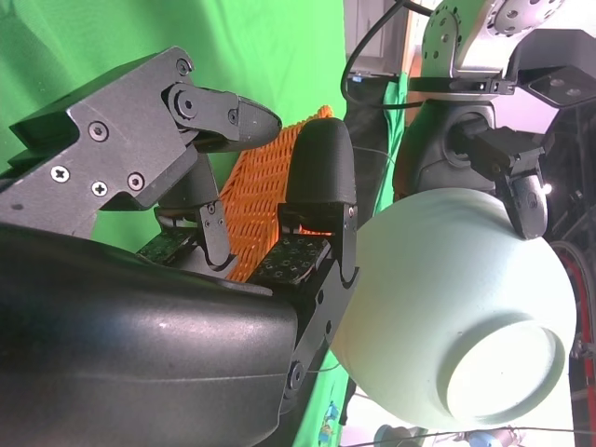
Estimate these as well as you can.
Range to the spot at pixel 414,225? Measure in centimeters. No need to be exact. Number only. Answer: 25
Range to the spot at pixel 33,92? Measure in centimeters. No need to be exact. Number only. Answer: 17
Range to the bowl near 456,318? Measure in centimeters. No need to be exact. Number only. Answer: 21
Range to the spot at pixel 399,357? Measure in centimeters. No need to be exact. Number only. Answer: 23
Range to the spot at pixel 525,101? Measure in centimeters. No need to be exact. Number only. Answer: 229
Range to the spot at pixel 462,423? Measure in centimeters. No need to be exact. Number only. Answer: 23
